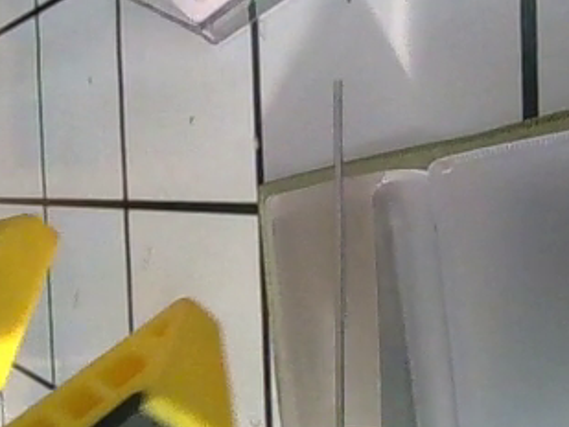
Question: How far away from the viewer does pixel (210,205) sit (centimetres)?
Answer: Somewhere near 25.6 cm.

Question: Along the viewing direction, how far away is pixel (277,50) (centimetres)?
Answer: 21.9 cm or so.

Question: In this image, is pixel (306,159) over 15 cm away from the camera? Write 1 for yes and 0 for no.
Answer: 1

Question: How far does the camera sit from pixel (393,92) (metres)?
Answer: Maybe 0.181 m.

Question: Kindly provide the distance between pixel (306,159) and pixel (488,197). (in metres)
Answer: Roughly 0.070 m.

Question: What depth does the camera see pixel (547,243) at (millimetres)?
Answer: I'd estimate 144 mm.

